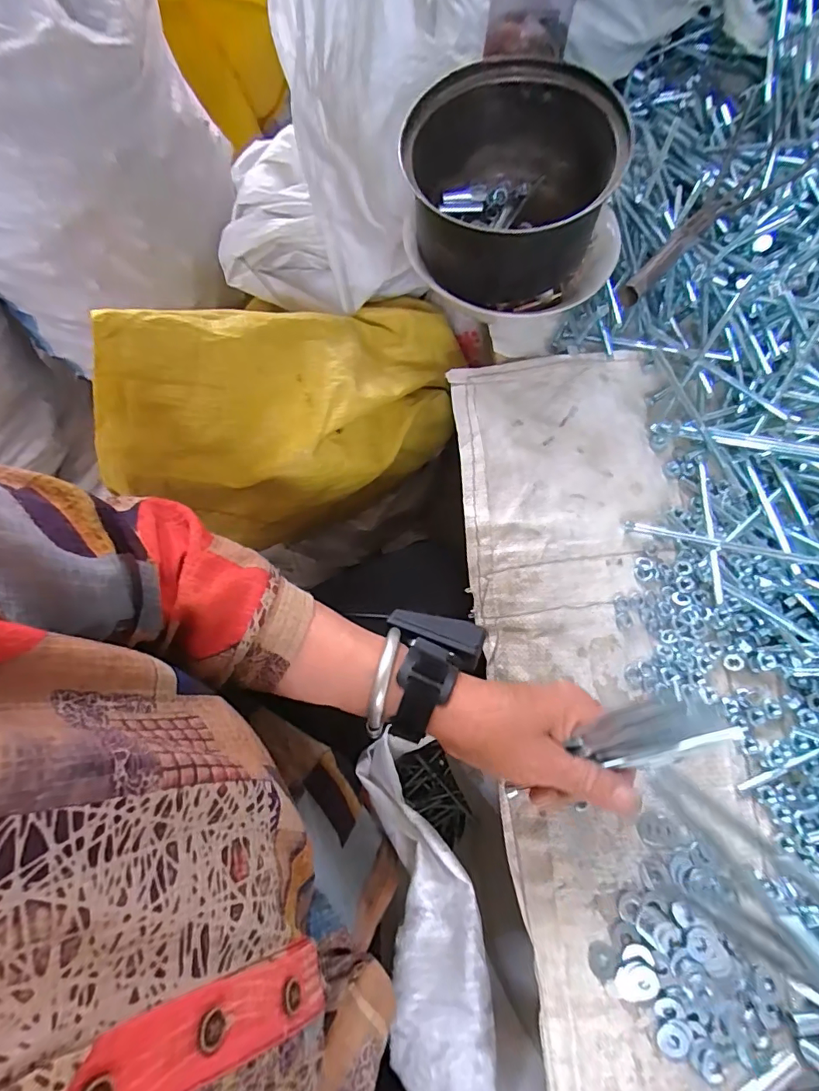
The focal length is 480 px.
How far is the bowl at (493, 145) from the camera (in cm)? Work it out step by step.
Endpoints: (513, 58), (513, 310)
True span ≈ 21.9 cm
Span in pixels = 310 - 58 = 252 px
Depth = focal length * true span / span in pixels = 480 * 21.9 / 252 = 41.7 cm
